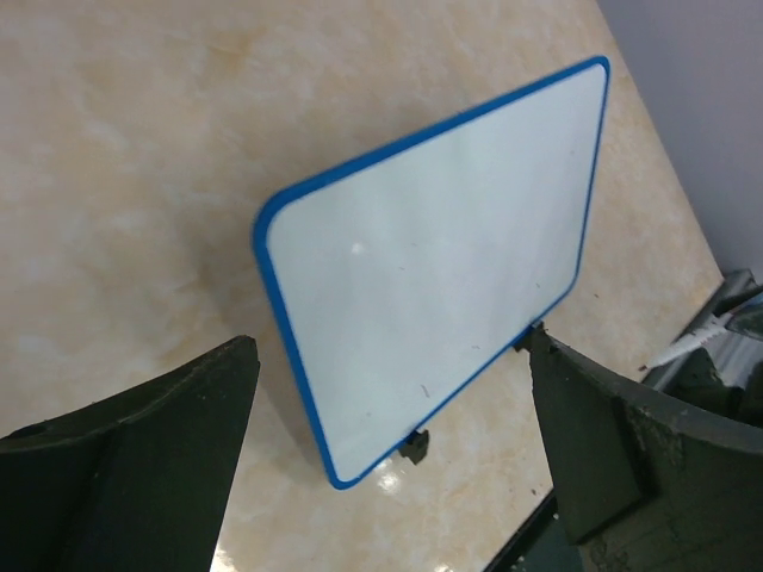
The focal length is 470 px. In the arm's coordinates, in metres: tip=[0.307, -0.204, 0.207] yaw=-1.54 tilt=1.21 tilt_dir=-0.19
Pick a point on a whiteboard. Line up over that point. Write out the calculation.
Whiteboard: at (409, 261)
Going straight down, the gripper lands at: (297, 371)
Offset right in the picture ≈ 0.056 m
Offset up in the picture ≈ 0.062 m
Picture right, in the arm's axes = (cos(yaw), sin(yaw)) = (cos(-1.54), sin(-1.54)) = (0.031, -1.000)
Picture up, in the arm's axes = (-sin(yaw), cos(yaw)) = (1.000, 0.031)
Move = offset right · picture right + offset up · picture up = 0.056 · (0.031, -1.000) + 0.062 · (1.000, 0.031) = (0.064, -0.054) m
Goal = tip + move = (0.307, -0.204) + (0.064, -0.054) = (0.371, -0.258) m
Distance to move = √(0.064² + (-0.054)²) = 0.084 m
Lined up already (within 0.02 m)? 0.084 ≥ 0.02, so no
